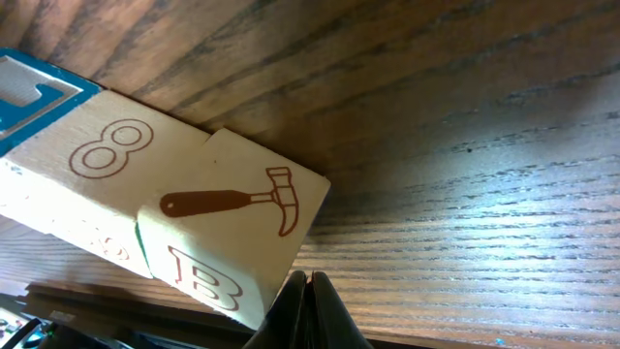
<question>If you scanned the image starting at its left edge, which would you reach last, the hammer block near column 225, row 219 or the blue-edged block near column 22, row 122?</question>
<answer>The hammer block.</answer>
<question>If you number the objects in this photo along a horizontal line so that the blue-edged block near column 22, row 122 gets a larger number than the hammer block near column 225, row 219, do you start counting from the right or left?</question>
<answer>Right.</answer>
